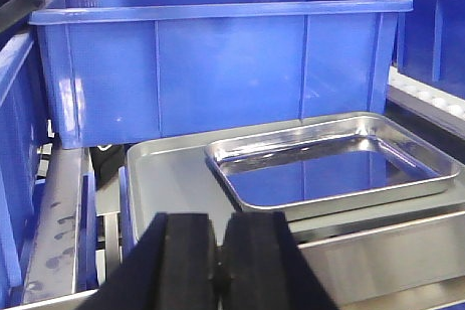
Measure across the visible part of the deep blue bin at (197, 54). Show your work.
Actual span ~ 43.9 cm
Edges: (44, 67), (391, 38)
Apparent span = sqrt((391 - 44)**2 + (67 - 38)**2) = 348 px
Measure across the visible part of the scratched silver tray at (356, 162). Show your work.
Actual span ~ 23.1 cm
Edges: (224, 186), (436, 148)
Apparent span = sqrt((436 - 224)**2 + (186 - 148)**2) = 215 px
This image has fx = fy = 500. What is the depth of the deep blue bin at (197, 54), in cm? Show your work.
Depth = focal length * actual span / apparent span = 500 * 43.9 / 348 = 63.1 cm
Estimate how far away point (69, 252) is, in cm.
40.4
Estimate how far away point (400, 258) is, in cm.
41.8
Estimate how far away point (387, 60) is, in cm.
66.7
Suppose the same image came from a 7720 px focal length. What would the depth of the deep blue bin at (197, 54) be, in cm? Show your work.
Depth = focal length * actual span / apparent span = 7720 * 43.9 / 348 = 973.9 cm
